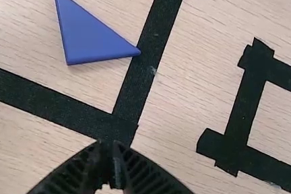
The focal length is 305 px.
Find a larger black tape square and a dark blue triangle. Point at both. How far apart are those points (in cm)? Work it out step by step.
Larger black tape square: at (21, 90), depth ≈ 18.5 cm
Dark blue triangle: at (89, 33), depth ≈ 18.9 cm
Gap in the image plane ≈ 5.4 cm
Depth gap = 18.9 - 18.5 = 0.4 cm
Distance = √(gap in the image plane² + depth gap²) = √(5.4² + 0.4²) = 5.4 cm
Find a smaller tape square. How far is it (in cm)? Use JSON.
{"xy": [277, 121], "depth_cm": 22.2}
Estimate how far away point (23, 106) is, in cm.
18.5
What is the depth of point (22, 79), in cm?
18.6
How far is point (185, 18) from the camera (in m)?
0.214
